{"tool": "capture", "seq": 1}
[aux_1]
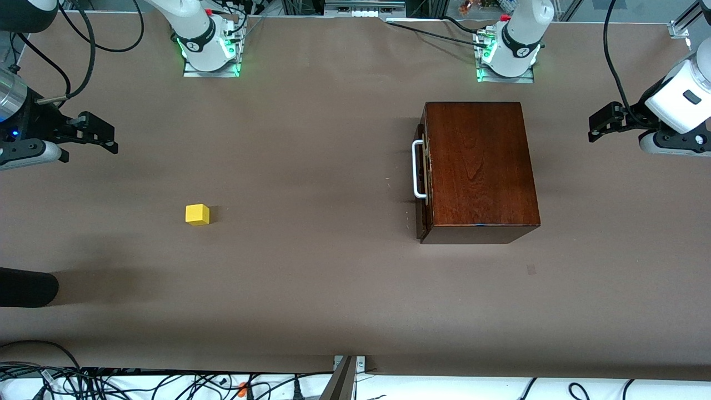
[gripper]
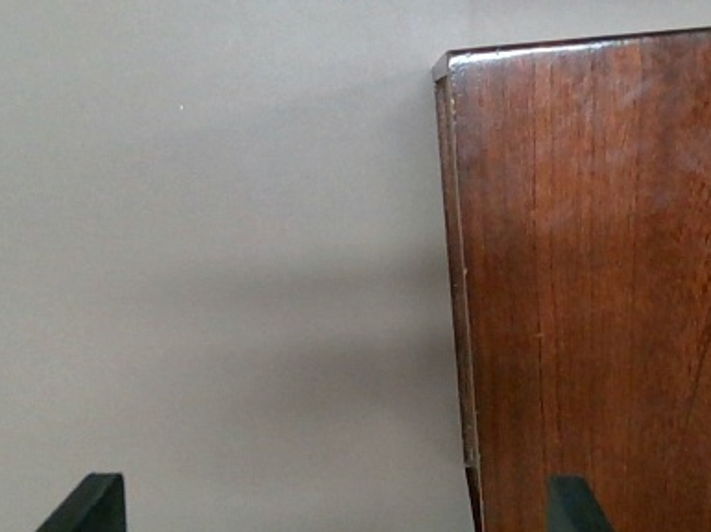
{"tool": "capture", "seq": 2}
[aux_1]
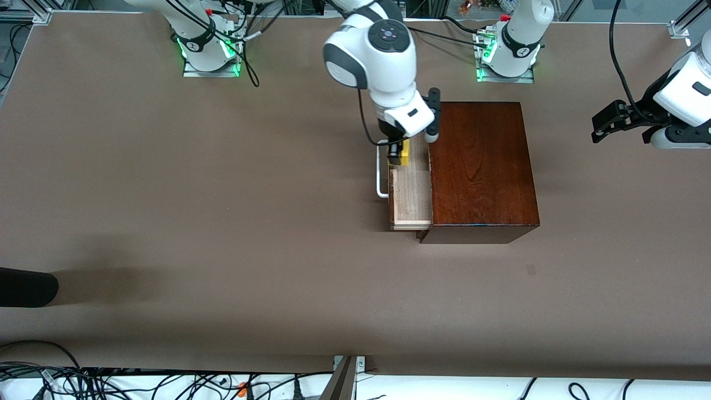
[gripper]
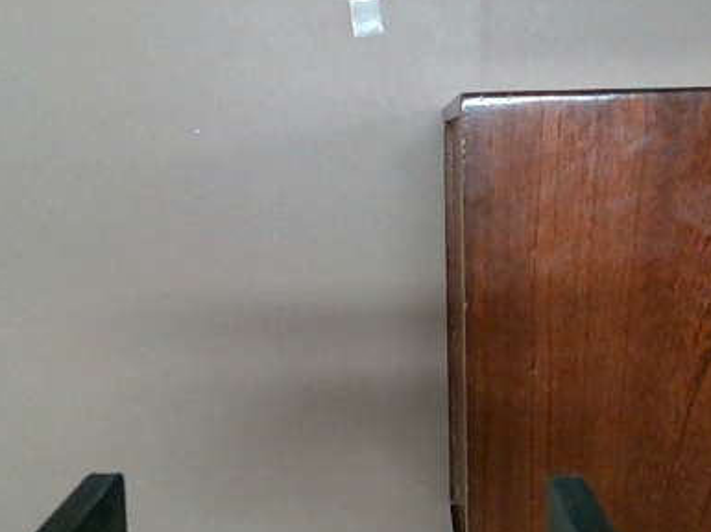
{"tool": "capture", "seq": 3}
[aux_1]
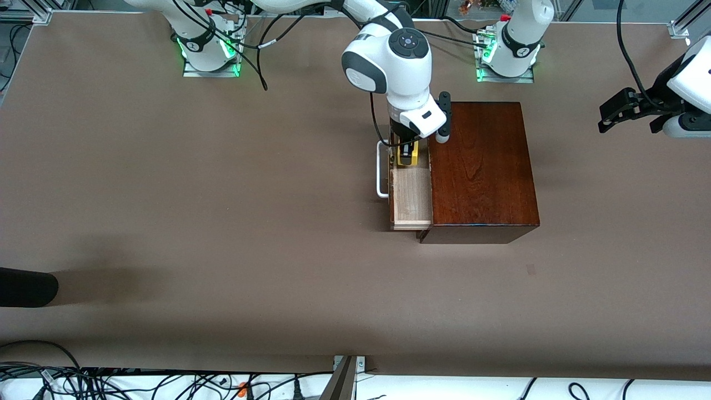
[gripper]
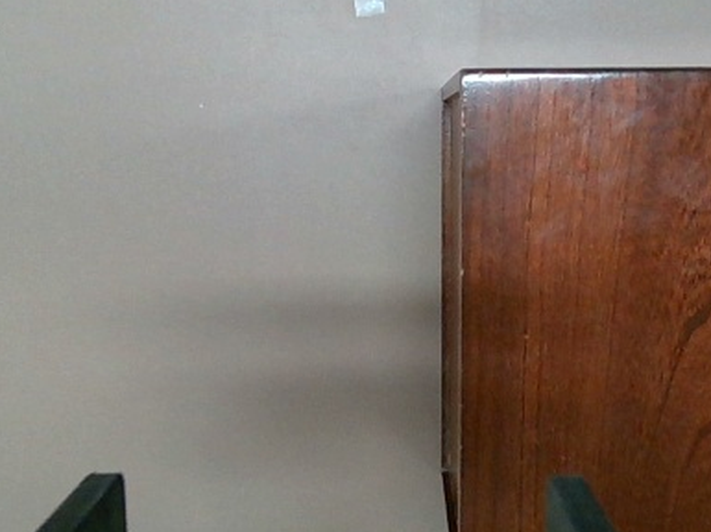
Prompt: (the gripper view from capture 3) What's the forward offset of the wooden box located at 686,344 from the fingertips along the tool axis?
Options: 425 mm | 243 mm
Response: 243 mm

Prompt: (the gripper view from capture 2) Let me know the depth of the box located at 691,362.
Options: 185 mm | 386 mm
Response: 386 mm

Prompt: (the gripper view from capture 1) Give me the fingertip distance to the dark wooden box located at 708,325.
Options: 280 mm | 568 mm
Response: 280 mm

